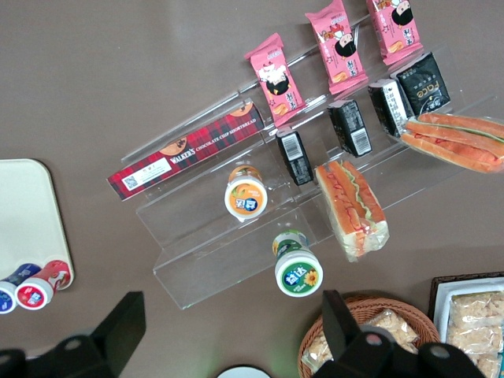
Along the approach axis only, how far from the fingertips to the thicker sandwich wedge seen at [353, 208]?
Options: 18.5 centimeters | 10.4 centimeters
18.5 centimeters
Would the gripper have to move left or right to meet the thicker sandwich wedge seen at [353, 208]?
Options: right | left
right
